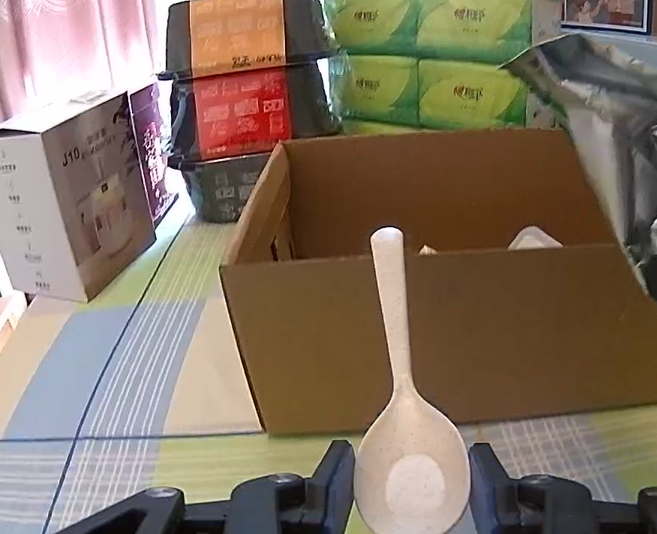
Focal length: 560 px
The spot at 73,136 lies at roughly 0.483 m from the camera.
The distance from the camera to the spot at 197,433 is 0.367 m.
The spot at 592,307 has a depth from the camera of 0.289 m.
